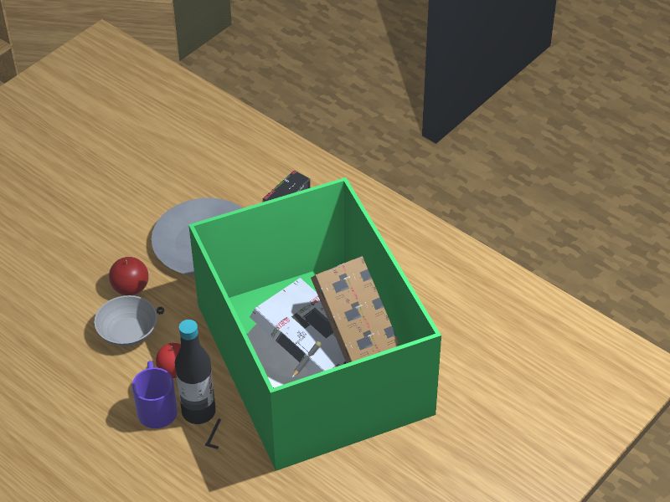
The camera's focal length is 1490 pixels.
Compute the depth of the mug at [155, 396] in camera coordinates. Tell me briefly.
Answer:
From the viewpoint of this photo, the mug at [155, 396] is 2.6 m away.
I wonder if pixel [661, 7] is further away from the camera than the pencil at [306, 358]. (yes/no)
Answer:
yes
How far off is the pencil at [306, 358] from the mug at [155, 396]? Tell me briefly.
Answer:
The Euclidean distance from the mug at [155, 396] to the pencil at [306, 358] measures 0.3 m.
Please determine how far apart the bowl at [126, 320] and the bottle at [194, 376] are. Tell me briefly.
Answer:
Going straight from the bowl at [126, 320] to the bottle at [194, 376] covers 0.3 m.
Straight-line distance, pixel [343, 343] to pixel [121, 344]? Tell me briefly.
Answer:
The real-world distance between pixel [343, 343] and pixel [121, 344] is approximately 0.4 m.
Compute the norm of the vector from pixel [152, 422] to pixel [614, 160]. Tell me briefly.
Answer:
The distance of pixel [152, 422] from pixel [614, 160] is about 2.0 m.
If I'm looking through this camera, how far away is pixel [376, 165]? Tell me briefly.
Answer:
From the lens, pixel [376, 165] is about 4.1 m away.
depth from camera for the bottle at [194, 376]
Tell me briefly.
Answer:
The bottle at [194, 376] appears at a camera distance of 2.5 m.
